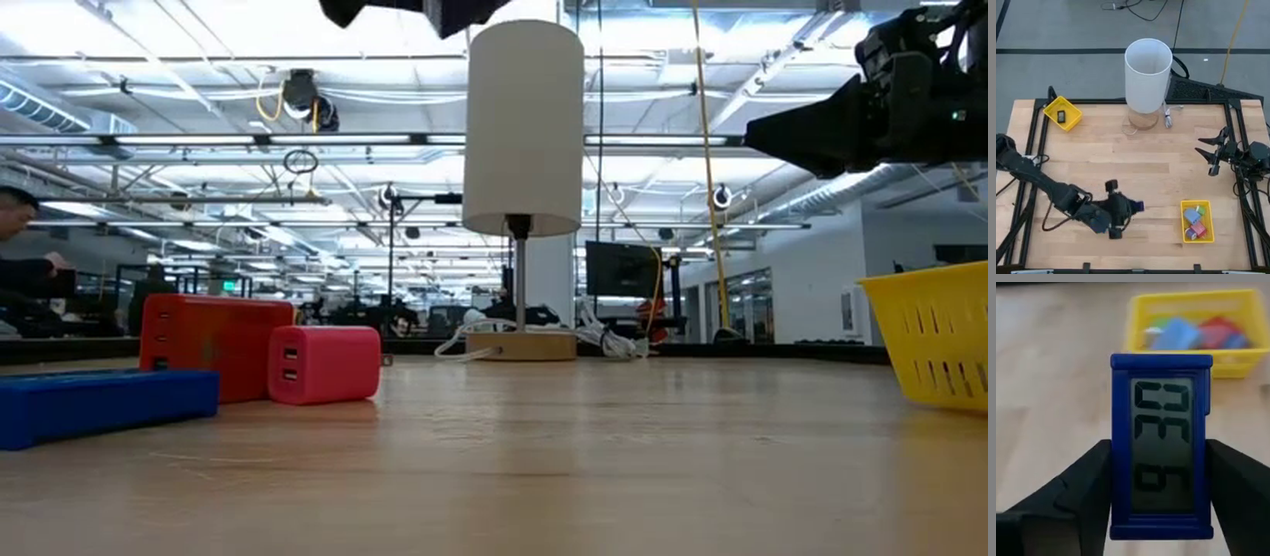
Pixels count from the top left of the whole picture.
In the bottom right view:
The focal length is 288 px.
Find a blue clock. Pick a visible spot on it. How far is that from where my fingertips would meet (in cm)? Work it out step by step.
Where the fingertips would meet: pixel (1157, 449), depth ≈ 11.0 cm
Blue clock: pixel (1161, 445), depth ≈ 9.8 cm
Ahead = object depth − fingertip depth = 9.8 − 11.0 = -1.2 cm
Right of the fingertips ≈ 0.0 cm
Down from the fingertips ≈ -0.3 cm
Straight-line distance = √(ahead² + right² + down²) = √((-1.2)² + 0.0² + (-0.3)²) = 1.2 cm
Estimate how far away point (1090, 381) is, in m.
0.373
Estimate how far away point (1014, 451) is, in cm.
32.4
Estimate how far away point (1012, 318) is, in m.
0.481
